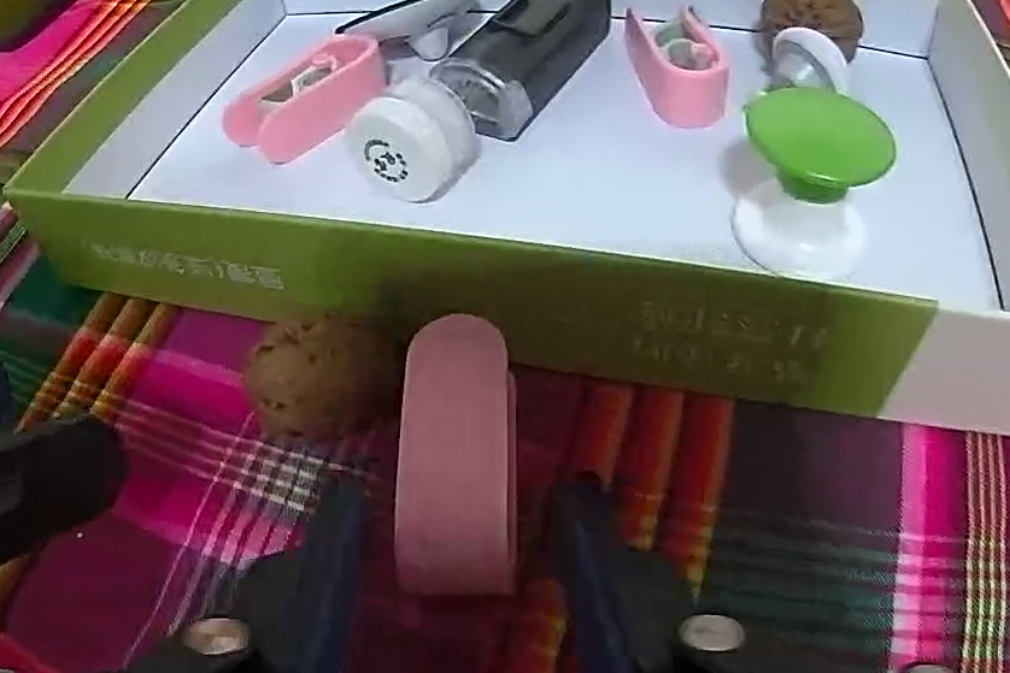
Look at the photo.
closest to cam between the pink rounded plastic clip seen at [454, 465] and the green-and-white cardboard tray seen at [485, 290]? pink rounded plastic clip
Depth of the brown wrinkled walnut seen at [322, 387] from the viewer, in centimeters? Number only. 13.0
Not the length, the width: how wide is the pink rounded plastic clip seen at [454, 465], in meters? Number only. 0.018
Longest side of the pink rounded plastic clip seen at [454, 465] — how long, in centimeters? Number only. 4.7
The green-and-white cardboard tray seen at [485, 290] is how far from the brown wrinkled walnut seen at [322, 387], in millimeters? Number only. 34
